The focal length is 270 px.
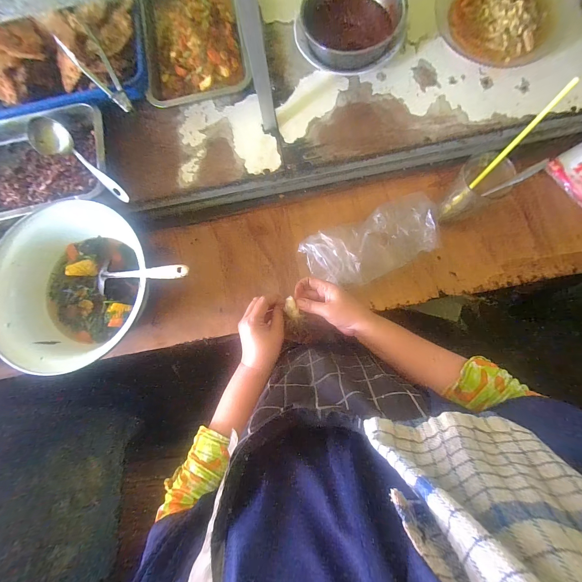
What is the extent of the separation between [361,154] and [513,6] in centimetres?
34.9

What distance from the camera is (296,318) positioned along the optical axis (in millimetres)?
417

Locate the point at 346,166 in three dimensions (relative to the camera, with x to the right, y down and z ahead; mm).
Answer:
(104, -234, 501)

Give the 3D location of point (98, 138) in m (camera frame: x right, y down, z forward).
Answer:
(-0.356, -0.283, 0.493)

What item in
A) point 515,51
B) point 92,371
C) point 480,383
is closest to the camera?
point 480,383

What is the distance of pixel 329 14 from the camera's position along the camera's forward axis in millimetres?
496

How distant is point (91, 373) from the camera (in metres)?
0.408

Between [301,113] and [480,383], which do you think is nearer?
[480,383]

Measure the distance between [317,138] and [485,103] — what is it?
0.315 m

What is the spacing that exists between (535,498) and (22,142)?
2.879 ft

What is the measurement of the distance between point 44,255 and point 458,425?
2.245 feet

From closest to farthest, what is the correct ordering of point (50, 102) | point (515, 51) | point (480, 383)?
point (480, 383)
point (515, 51)
point (50, 102)

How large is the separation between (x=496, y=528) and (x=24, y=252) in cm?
71.6

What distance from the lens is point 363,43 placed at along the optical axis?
518 mm

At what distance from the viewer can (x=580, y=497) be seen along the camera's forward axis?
0.450ft

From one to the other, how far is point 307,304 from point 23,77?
694 mm

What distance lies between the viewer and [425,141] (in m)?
0.484

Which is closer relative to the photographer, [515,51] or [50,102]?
[515,51]

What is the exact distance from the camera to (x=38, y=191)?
0.487 m

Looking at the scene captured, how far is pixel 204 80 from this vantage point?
51.1 cm

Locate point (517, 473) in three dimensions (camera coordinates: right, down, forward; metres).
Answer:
(0.128, 0.104, 0.151)

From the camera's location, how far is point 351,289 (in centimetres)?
46.3

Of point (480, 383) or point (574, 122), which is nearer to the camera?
point (480, 383)
